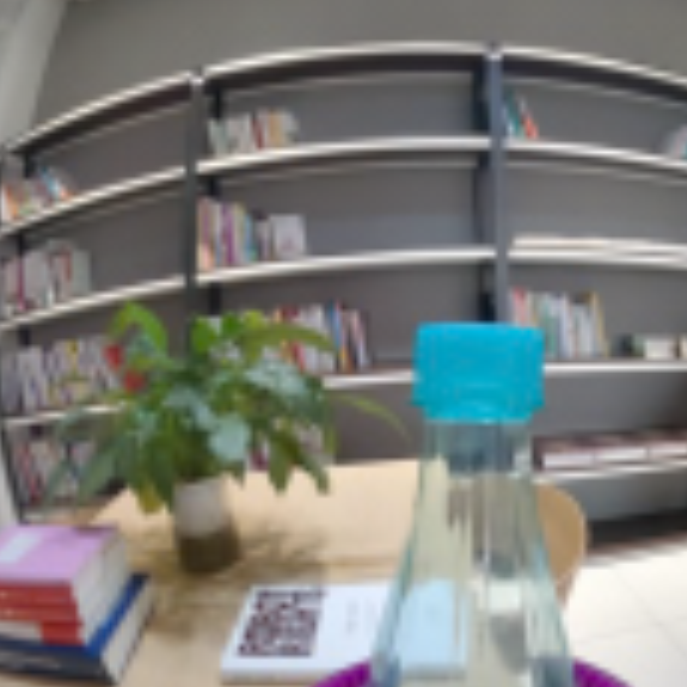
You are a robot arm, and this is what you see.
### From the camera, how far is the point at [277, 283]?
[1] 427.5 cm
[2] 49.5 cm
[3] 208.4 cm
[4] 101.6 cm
[3]

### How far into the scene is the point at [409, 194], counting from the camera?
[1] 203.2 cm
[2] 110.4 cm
[1]

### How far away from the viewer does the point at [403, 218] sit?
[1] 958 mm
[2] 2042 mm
[2]

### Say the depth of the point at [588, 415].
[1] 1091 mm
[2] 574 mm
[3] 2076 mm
[3]

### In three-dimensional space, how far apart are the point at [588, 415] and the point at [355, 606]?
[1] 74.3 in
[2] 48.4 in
[1]

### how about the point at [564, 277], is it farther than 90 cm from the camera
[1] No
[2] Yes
[2]

